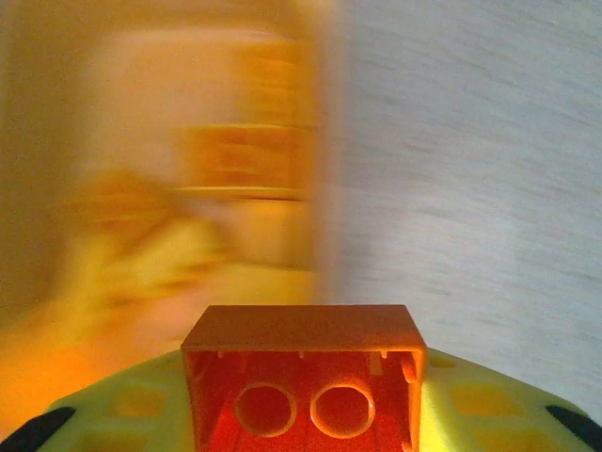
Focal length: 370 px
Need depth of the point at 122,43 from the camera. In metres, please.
0.223

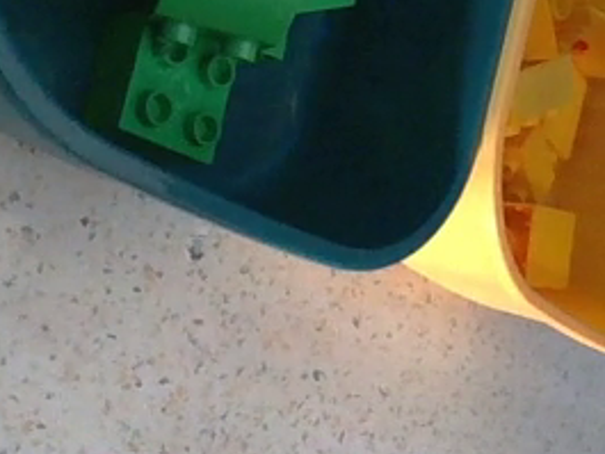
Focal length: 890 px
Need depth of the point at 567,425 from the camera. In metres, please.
0.456

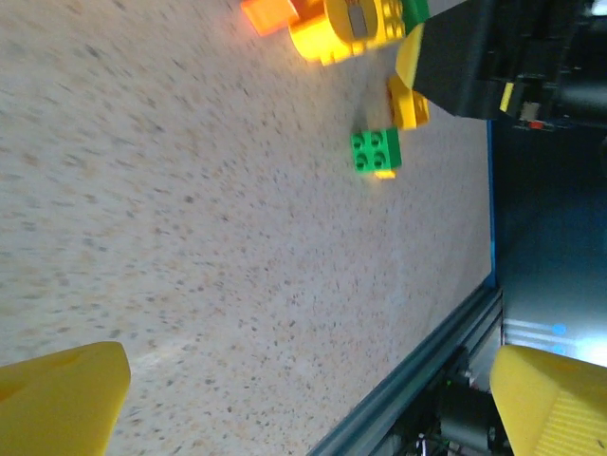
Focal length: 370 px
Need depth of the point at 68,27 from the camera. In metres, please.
0.145

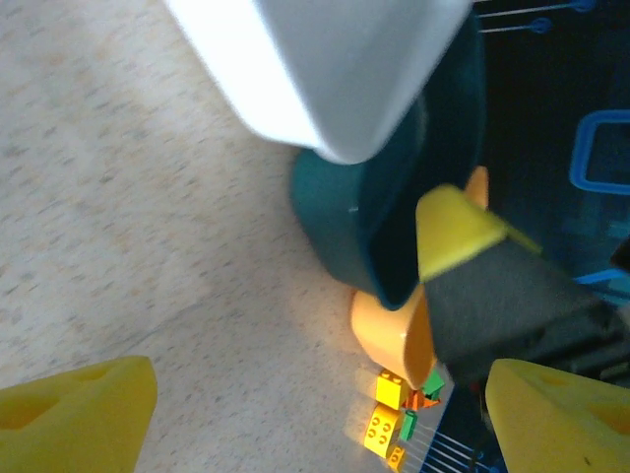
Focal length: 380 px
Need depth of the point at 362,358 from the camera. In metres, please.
0.443

